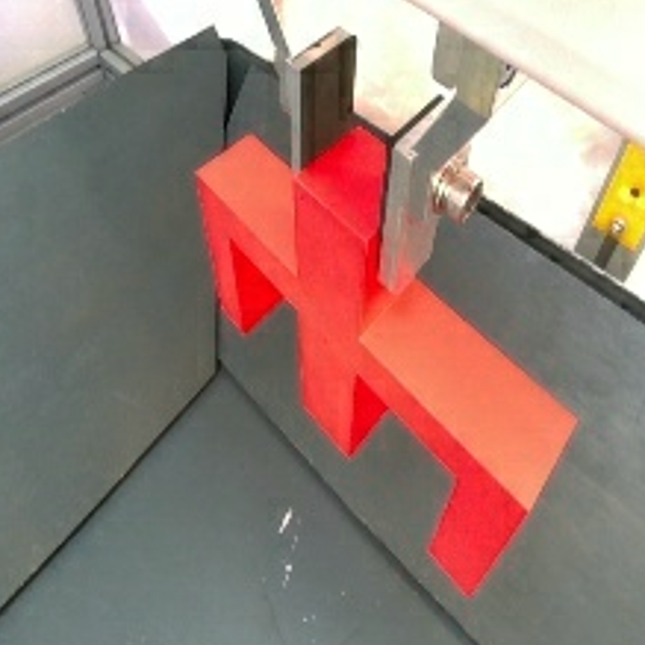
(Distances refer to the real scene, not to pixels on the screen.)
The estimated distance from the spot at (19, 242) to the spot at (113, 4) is 20.5 inches.
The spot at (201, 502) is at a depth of 15.0 inches.
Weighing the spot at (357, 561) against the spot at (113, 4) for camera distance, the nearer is the spot at (357, 561).
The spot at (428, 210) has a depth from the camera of 4.8 inches.
